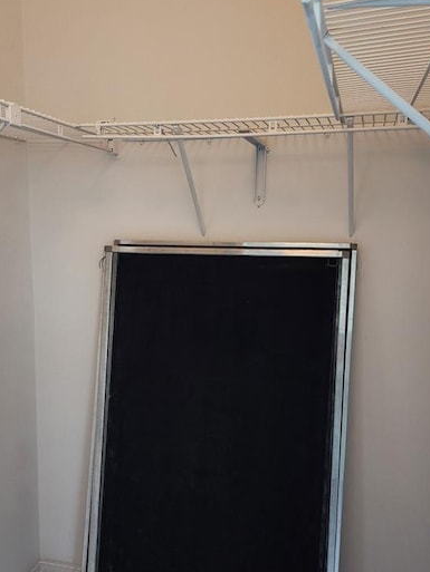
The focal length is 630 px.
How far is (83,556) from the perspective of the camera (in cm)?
206

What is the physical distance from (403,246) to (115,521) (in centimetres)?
128

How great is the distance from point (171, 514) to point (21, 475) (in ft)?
1.88

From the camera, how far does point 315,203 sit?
6.61 feet

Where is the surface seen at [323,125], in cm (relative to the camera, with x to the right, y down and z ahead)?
(32, -48, 196)

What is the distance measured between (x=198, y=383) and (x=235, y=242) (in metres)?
0.47

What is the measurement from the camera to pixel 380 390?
1999 mm

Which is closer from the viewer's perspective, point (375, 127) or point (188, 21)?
point (375, 127)

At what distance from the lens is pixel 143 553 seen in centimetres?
199

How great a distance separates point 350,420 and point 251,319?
46 centimetres

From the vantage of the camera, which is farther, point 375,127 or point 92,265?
point 92,265

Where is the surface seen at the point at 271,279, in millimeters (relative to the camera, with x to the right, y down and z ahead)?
(177, -18, 1998)

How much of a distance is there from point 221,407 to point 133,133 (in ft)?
3.01

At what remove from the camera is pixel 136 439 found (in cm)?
205

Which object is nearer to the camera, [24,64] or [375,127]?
[375,127]

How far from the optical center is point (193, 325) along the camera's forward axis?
2.04 meters

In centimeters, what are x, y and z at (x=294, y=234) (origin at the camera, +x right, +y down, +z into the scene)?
(25, -16, 203)

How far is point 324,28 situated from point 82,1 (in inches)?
52.4

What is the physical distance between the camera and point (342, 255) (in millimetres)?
1966

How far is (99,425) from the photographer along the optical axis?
211 cm

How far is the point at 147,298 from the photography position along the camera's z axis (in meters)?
2.09
